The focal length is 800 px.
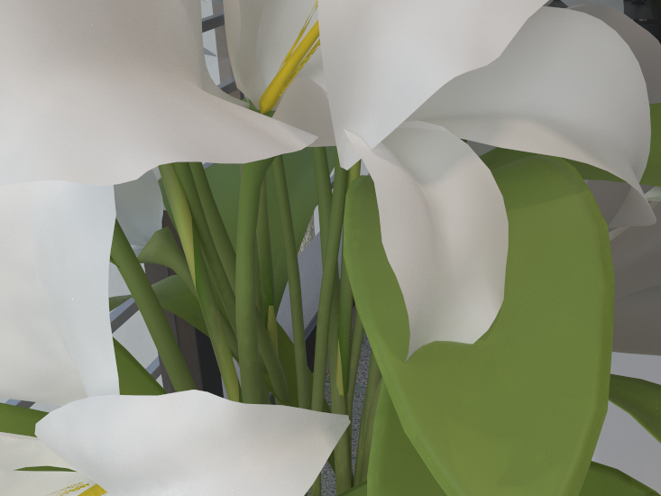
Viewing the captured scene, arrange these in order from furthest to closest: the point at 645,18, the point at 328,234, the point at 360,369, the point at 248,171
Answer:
the point at 645,18
the point at 360,369
the point at 328,234
the point at 248,171

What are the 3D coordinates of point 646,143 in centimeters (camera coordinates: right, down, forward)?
(9, -3, 22)

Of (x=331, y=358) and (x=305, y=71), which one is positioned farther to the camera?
(x=331, y=358)

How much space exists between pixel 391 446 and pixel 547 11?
0.12m

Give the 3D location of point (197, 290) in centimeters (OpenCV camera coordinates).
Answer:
(-5, 2, 30)

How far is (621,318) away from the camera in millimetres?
319

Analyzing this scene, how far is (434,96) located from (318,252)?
3347mm

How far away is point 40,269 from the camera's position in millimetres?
205

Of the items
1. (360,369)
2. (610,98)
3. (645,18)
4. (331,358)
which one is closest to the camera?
(610,98)

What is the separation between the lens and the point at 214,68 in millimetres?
2118

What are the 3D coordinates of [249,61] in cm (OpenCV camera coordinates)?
(-2, -5, 21)

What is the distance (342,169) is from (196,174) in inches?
2.6

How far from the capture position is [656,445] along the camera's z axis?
2.47 ft

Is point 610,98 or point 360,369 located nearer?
point 610,98

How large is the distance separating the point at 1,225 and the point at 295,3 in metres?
0.09

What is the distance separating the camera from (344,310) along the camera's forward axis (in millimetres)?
365

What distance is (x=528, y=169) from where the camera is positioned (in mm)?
208

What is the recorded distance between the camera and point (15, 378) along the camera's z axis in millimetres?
231

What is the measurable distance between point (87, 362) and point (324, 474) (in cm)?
31

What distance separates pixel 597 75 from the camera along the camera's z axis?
0.67ft

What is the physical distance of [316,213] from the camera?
241 cm

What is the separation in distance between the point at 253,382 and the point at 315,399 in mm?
77

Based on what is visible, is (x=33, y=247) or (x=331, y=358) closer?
(x=33, y=247)
